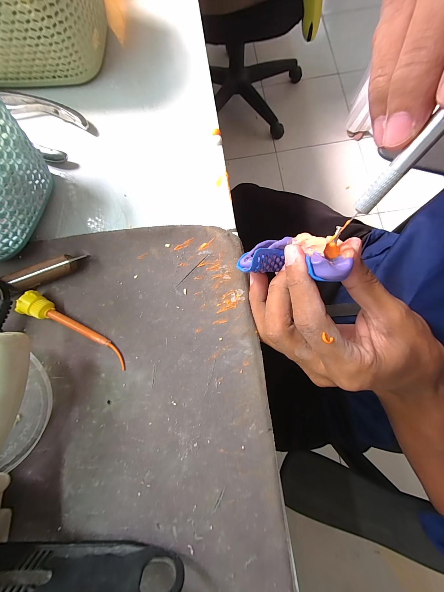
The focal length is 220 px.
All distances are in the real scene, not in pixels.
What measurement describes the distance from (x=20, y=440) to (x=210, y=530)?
5.52 inches

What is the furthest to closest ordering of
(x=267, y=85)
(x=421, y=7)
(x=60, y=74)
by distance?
(x=267, y=85)
(x=60, y=74)
(x=421, y=7)

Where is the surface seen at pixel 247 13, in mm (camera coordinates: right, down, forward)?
(78, -851, 654)

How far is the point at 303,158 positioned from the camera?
3.443ft

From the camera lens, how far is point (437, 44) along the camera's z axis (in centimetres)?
6.8

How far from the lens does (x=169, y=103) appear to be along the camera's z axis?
0.675 feet

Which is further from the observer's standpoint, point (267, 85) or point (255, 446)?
point (267, 85)

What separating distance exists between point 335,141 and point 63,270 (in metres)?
1.318

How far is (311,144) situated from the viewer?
105.4cm

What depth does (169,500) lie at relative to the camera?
14.4 centimetres

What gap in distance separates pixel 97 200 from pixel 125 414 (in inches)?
6.99

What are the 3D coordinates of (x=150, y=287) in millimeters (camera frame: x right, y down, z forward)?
(-57, -7, 172)

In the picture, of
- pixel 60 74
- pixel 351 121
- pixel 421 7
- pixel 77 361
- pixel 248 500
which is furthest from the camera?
pixel 351 121

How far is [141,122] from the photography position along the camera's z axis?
0.671ft

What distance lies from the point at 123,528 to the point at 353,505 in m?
0.271

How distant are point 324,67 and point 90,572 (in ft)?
5.573

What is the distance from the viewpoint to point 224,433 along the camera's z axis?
151 mm

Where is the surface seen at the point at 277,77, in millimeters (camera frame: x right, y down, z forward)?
(274, -1081, 1073)

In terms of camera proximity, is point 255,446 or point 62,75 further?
point 62,75

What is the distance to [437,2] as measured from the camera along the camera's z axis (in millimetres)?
65

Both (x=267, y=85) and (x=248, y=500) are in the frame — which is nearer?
(x=248, y=500)

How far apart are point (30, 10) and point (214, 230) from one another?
0.654ft

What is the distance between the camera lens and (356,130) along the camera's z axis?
39.62 inches
